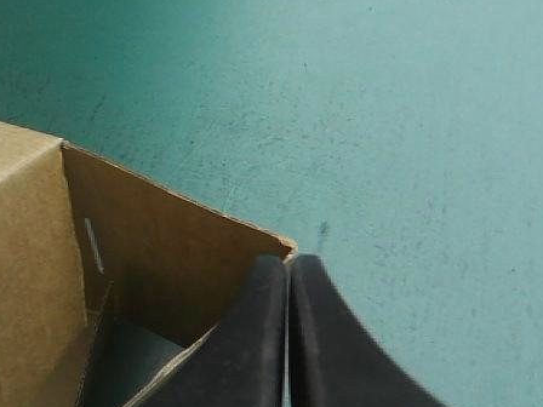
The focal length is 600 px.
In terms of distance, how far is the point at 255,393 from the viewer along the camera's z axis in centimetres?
7.6

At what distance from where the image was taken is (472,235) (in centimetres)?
43.2

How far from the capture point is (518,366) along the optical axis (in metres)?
0.396

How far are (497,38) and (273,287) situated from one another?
1.571 feet

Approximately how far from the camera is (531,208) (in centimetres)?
44.4

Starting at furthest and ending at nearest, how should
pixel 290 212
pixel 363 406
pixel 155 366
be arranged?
pixel 290 212 → pixel 155 366 → pixel 363 406

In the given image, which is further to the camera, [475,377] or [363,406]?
[475,377]

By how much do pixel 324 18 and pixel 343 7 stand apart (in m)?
0.023

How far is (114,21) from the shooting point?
49.6 cm

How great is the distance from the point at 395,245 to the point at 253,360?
35.3cm

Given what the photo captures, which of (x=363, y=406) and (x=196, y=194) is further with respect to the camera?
(x=196, y=194)

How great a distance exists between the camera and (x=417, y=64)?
49.4 cm

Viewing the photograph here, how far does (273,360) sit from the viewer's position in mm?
85

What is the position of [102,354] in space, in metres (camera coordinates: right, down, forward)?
(-0.101, 0.089, 0.371)

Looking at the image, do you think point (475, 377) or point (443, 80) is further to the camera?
point (443, 80)

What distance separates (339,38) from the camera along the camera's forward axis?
50.2 cm

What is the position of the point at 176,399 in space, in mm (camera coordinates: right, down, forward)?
(-11, 23, 75)

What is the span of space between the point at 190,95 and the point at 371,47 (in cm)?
15.9

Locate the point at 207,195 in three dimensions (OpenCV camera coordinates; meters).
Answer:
(-0.046, -0.006, 0.434)

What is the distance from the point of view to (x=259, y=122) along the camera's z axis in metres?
0.462

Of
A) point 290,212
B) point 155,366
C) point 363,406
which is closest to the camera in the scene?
point 363,406

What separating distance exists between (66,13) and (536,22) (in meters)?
0.411

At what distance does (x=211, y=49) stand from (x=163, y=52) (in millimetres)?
40
